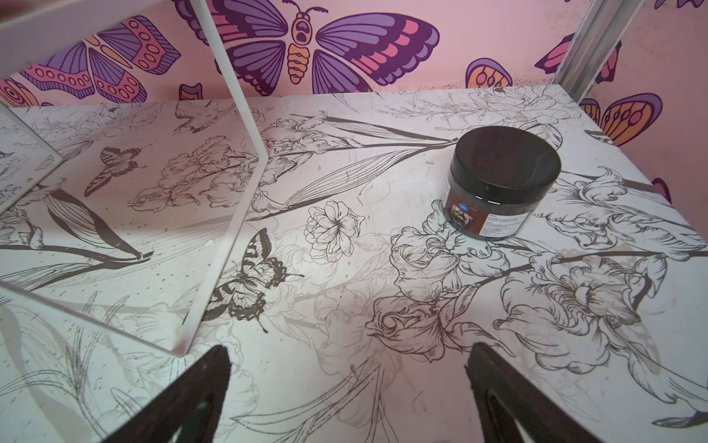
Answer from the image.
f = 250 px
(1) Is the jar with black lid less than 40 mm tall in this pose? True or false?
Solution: false
